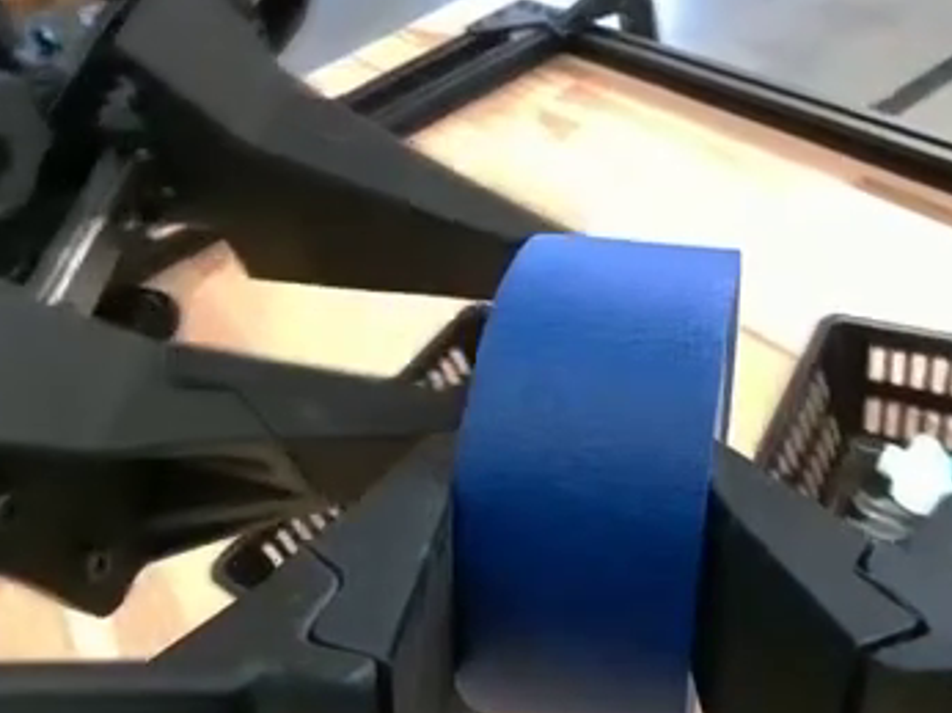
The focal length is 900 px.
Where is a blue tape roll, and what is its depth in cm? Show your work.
Location: (598, 400)
Endpoints: (455, 473), (706, 503)
Apparent size = √((706 - 455)² + (503 - 473)²) = 253 px
Real size ≈ 2.4 cm
Depth = focal length × real size / apparent size = 900 × 2.4 / 253 = 8.5 cm
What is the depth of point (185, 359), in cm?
11.7
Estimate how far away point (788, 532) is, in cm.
7.7
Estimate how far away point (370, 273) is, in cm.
15.4
